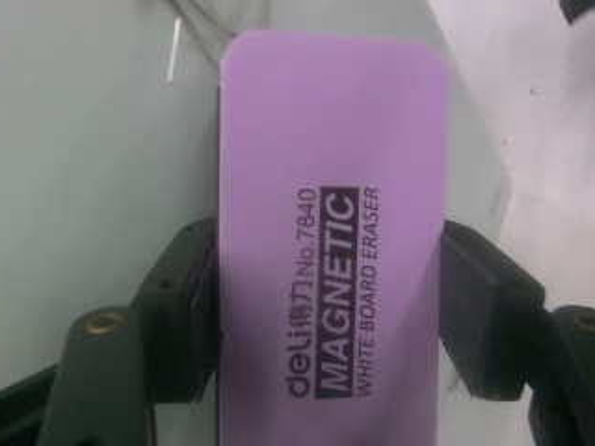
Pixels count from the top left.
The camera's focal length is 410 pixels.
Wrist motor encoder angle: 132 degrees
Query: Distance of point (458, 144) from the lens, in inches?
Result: 7.5 inches.
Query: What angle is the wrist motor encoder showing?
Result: The wrist motor encoder shows 132 degrees.
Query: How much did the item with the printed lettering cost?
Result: I can't tell its price from the photo.
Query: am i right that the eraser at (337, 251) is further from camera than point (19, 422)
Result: Yes.
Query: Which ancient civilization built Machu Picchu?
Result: Machu Picchu was built by the Inca in the 15th century, so it isn't strictly ancient.
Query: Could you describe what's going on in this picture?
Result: A purple Deli magnetic whiteboard eraser, marked No.7840, is held between two dark gripper fingers. Behind it is a smooth grey-green surface, with a paler area to the right.
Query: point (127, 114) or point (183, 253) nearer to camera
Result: Point (183, 253).
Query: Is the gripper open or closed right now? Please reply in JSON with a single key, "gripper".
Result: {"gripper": "closed"}
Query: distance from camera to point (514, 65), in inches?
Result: 11.6 inches.
